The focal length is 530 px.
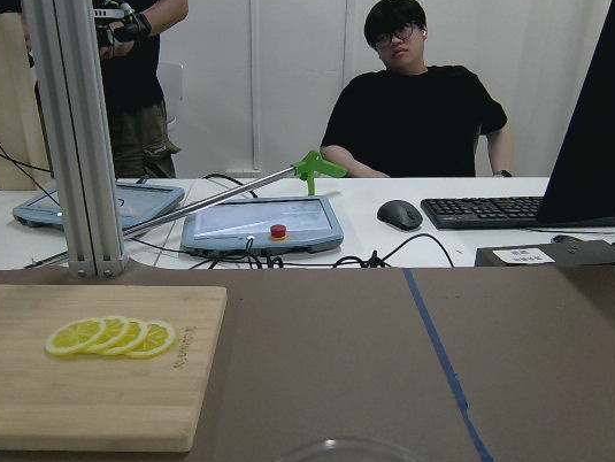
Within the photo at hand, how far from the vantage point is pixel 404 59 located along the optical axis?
5.825 ft

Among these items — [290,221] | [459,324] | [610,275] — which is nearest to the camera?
[459,324]

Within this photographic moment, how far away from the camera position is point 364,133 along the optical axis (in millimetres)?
1804

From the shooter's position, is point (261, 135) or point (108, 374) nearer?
point (108, 374)

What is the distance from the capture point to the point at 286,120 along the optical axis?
2.575 metres

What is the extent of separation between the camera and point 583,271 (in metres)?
0.717

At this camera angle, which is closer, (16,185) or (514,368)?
(514,368)

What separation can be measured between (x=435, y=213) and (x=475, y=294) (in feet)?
1.612

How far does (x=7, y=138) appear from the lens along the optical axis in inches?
48.53

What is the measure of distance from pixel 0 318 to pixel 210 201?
0.537m

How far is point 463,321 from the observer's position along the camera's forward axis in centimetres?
60.3

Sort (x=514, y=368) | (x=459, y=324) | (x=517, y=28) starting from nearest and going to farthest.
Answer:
1. (x=514, y=368)
2. (x=459, y=324)
3. (x=517, y=28)

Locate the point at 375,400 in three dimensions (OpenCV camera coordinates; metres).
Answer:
(0.062, 0.155, 0.482)

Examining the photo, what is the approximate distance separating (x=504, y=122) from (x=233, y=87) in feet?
4.025

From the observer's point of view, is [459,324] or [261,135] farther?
[261,135]

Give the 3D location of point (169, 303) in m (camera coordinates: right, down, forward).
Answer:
(-0.154, 0.082, 0.591)

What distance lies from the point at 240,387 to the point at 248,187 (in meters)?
0.662

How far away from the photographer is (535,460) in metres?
0.423

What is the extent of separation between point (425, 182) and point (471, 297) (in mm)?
758

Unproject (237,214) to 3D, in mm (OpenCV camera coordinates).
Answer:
(-143, -34, 1081)

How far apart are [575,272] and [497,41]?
2080mm

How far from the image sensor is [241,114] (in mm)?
2547

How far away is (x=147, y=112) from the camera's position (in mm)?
1629
